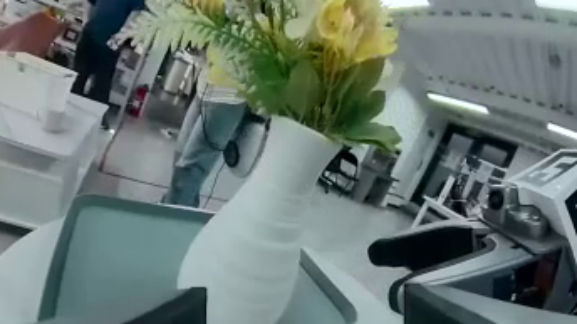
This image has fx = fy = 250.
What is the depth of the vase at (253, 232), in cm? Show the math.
True size ≈ 7.1 cm
Edges: (215, 215), (298, 252)
Size in pixels = √((298 − 215)² + (252 − 215)²) = 91 px
Depth = focal length × true size ÷ size in pixels = 250 × 7.1 ÷ 91 = 19.5 cm
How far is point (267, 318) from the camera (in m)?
0.191
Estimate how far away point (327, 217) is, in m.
3.023
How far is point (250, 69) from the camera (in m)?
0.157
